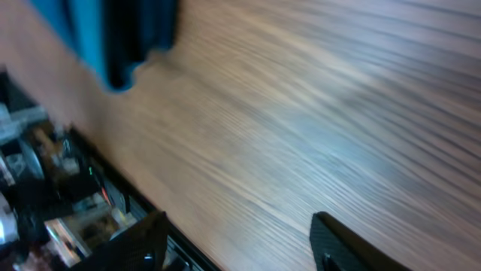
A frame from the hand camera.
planar fingertip move to the navy garment at pixel (137, 29) (cm):
left by 9.1, up by 6.6
remaining fingertip advance to the navy garment at pixel (137, 29) (cm):
16.4
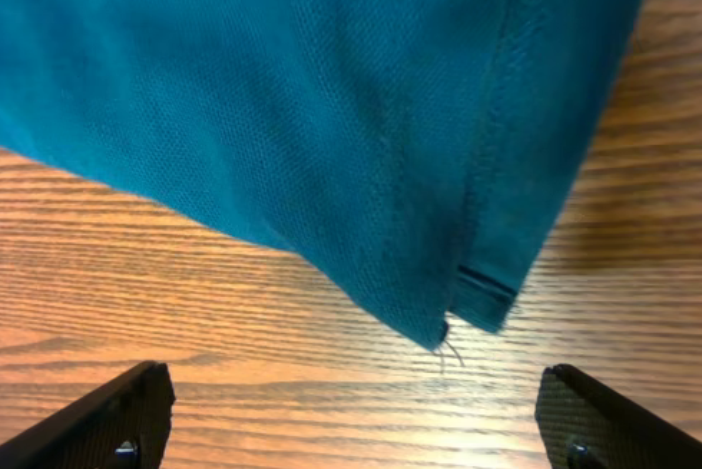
planar fingertip move to the navy garment at pixel (344, 105) (cm):
left by 0.2, up by 5.0
remaining fingertip advance to the navy garment at pixel (344, 105) (cm):
3.4
